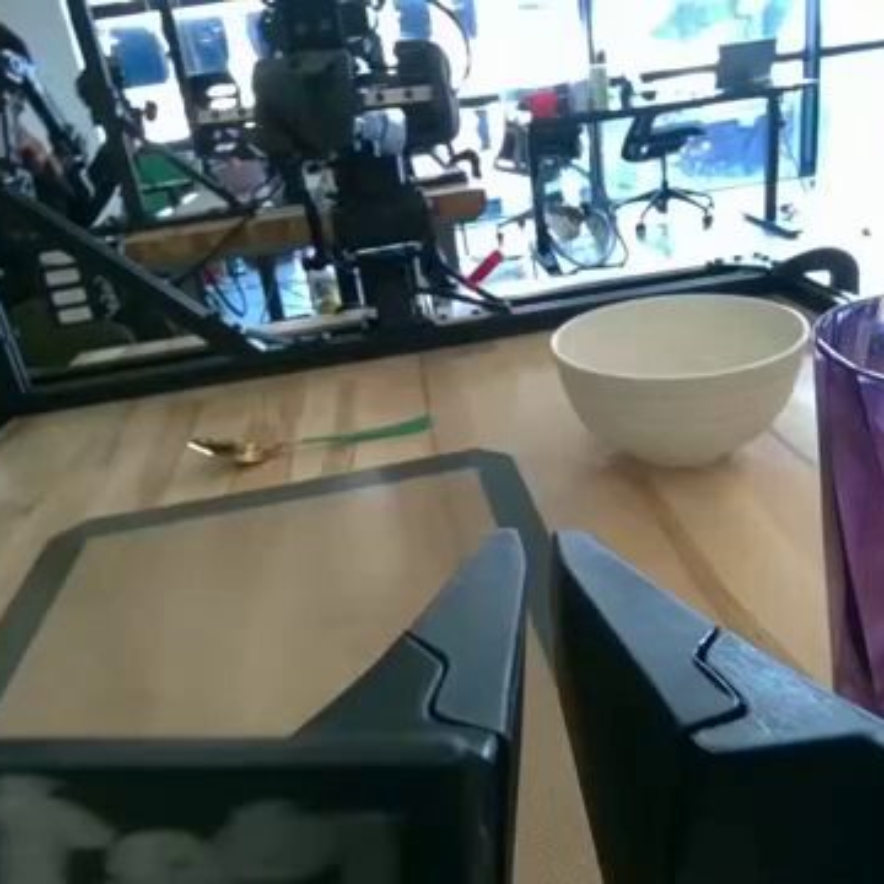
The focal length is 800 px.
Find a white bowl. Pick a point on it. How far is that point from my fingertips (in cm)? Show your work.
Where the fingertips would meet: pixel (552, 574), depth ≈ 10.9 cm
White bowl: pixel (678, 413), depth ≈ 44.2 cm
Ahead = object depth - fingertip depth = 44.2 - 10.9 = 33.3 cm
Right of the fingertips ≈ 10.2 cm
Down from the fingertips ≈ -3.2 cm
Total distance = √(ahead² + right² + down²) = √(33.3² + 10.2² + (-3.2)²) = 35.0 cm
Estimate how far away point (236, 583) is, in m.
0.423
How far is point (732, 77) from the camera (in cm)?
409.1
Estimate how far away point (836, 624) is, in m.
0.225
